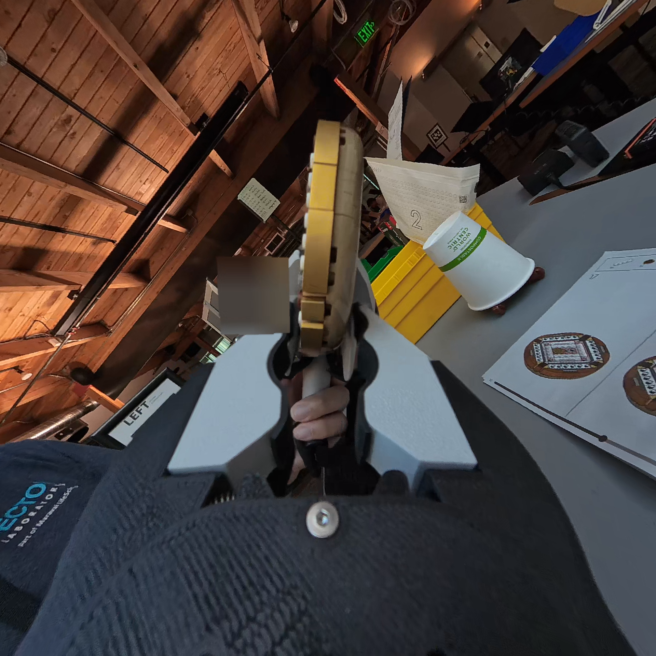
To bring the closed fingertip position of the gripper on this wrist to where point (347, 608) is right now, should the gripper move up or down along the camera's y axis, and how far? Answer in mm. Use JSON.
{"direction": "down", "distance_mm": 54}

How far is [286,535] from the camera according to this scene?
4.8 cm

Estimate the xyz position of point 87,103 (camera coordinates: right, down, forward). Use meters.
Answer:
(-2.140, -2.003, 2.454)

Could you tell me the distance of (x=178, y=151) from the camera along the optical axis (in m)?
3.754

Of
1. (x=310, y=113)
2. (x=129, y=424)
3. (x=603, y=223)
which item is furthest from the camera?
(x=310, y=113)

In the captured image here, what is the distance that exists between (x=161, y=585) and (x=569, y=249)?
1.474ft

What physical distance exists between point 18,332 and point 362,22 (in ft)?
22.622

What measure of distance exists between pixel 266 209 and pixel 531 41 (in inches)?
106.05

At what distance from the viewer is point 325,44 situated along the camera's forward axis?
4.241m

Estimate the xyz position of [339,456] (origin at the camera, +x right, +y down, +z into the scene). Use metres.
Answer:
(0.009, 0.098, 0.211)

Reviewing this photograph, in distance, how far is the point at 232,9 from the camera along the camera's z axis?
115.30 inches

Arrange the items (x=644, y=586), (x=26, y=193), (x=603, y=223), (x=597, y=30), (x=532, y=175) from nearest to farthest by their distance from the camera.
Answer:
(x=644, y=586) < (x=603, y=223) < (x=532, y=175) < (x=597, y=30) < (x=26, y=193)

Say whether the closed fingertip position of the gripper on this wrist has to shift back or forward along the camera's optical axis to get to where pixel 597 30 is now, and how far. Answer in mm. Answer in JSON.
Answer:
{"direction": "forward", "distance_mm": 1107}

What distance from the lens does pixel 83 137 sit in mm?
2627

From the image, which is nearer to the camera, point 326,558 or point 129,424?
point 326,558

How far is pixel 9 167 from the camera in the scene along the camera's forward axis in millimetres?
2054

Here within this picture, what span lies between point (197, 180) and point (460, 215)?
5.310 meters

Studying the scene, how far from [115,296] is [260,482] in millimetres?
6263

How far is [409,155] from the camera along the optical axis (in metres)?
4.893

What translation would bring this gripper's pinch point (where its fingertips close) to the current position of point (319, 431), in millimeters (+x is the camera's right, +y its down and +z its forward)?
(-4, 87, 42)

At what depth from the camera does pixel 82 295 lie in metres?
3.648

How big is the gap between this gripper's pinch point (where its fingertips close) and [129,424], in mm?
848

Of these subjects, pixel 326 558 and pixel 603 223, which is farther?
pixel 603 223

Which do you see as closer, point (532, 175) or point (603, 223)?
point (603, 223)

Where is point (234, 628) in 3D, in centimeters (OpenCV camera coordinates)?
(-1.3, 4.2, 3.9)

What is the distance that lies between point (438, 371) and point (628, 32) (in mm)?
2166

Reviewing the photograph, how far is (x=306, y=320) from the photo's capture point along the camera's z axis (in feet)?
0.325
